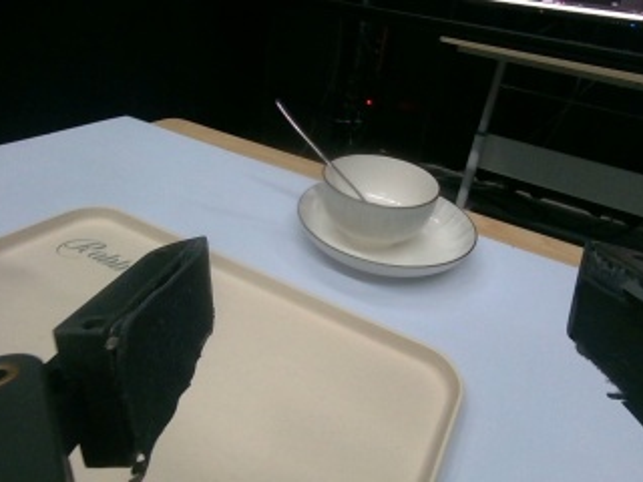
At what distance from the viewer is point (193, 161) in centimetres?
57.5

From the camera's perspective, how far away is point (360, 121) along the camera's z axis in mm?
2080

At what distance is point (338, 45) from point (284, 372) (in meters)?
1.45

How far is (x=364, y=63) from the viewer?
6.549ft

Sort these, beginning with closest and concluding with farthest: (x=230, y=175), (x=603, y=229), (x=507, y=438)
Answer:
1. (x=507, y=438)
2. (x=230, y=175)
3. (x=603, y=229)

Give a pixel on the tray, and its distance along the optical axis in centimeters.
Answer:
(304, 382), 28.6 centimeters

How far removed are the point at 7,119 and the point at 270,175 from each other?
73.4cm

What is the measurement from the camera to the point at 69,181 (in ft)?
1.61

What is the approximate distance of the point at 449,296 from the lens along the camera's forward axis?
1.265 ft

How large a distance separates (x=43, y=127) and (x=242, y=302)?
937 mm

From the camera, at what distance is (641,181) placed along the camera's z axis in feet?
4.95

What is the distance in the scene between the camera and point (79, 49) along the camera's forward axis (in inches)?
41.30

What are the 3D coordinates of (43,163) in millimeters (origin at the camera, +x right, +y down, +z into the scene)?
(-320, -89, 521)

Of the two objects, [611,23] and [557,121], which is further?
[557,121]

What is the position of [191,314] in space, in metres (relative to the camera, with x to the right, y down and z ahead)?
(-0.026, 0.015, 0.088)

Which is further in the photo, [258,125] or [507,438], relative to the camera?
[258,125]

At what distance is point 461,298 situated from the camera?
1.264 ft

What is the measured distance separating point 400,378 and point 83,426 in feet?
0.83

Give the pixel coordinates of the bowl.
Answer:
(382, 197)
